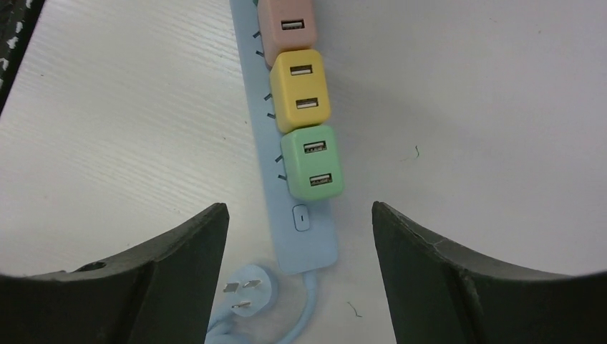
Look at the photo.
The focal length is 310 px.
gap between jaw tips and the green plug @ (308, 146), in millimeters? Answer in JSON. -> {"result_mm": 38}
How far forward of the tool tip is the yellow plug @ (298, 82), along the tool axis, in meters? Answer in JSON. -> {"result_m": 0.061}
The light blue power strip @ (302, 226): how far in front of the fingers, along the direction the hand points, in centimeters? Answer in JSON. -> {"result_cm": 2.5}
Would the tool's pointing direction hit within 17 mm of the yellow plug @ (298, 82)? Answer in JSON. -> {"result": false}
